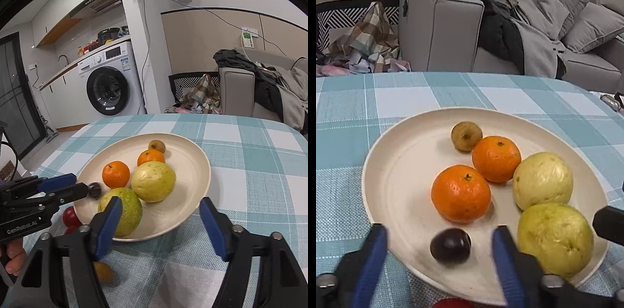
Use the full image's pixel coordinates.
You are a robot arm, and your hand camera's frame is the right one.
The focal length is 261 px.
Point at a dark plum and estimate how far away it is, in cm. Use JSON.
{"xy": [450, 245], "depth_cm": 14.5}
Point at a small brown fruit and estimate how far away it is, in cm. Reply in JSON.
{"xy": [466, 136], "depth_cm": 22.8}
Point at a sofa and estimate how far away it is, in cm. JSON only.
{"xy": [444, 32], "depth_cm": 79.2}
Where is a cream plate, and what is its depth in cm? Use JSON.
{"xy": [400, 169], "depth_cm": 21.0}
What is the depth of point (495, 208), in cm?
19.5
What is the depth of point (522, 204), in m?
0.173
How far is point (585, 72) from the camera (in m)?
1.041
